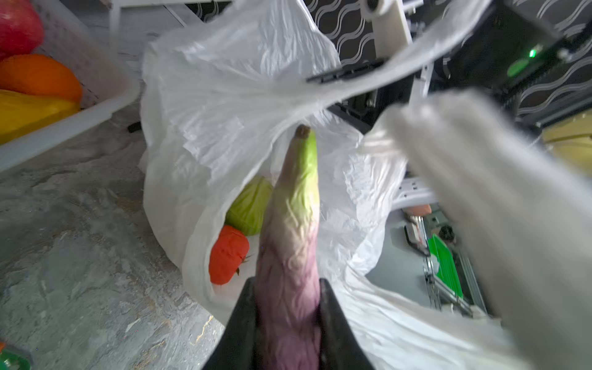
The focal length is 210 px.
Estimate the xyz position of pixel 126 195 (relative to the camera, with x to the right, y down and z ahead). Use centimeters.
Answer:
(-23.0, 3.0, 29.0)

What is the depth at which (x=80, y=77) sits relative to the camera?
0.870ft

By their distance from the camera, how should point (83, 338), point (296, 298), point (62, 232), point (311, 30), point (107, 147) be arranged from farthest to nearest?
point (107, 147) → point (62, 232) → point (83, 338) → point (311, 30) → point (296, 298)

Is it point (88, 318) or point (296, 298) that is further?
point (88, 318)

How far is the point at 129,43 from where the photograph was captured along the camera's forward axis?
0.39 meters

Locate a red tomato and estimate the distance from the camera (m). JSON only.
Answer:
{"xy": [228, 254], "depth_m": 0.287}

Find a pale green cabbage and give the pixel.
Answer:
(251, 207)

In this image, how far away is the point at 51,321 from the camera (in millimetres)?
208

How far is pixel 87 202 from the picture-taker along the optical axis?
26.1 cm

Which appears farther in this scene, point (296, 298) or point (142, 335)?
point (142, 335)

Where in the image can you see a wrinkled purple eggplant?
(298, 198)

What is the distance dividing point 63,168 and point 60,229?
2.89 inches

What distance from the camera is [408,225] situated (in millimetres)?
780

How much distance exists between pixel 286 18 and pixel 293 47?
0.02 metres

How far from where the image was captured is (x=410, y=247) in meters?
0.75

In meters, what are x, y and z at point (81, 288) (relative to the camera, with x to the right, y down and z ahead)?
(-0.231, 0.120, 0.229)

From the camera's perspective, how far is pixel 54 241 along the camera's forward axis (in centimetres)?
23.1

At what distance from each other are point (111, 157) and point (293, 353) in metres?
0.36

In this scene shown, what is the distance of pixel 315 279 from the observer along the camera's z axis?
2.72 inches
